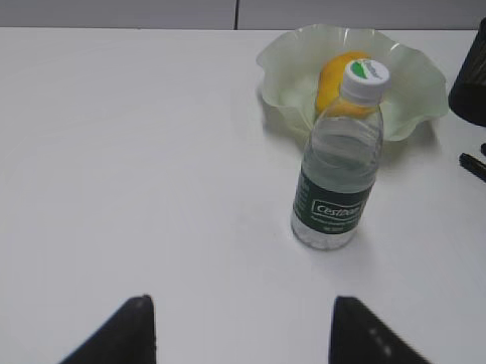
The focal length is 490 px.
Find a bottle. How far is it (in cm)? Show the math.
Pixel: (341, 159)
Edge pixels: (307, 143), (378, 164)
Size in pixels = √((378 - 307)² + (164 - 143)²) = 74 px
Physical size ≈ 5.5 cm
Depth = focal length × physical size / size in pixels = 490 × 5.5 / 74 = 36.4 cm
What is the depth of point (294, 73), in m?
0.602
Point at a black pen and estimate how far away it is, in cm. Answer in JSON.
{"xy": [468, 162], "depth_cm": 52.7}
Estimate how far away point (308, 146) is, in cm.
38.7
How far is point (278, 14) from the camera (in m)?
0.698
